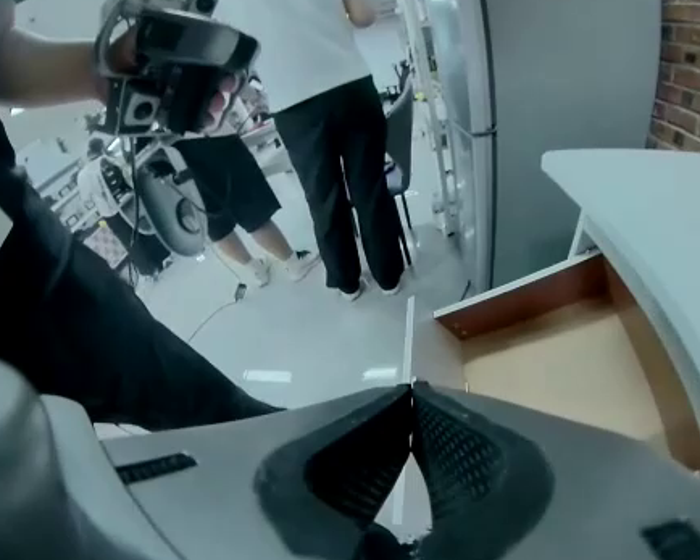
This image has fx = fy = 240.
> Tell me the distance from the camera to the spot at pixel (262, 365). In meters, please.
About 1.198 metres
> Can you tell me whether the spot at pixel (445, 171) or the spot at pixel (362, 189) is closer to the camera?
The spot at pixel (362, 189)
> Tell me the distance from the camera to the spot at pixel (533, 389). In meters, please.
About 0.278 metres
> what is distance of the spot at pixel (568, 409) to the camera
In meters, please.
About 0.223 metres
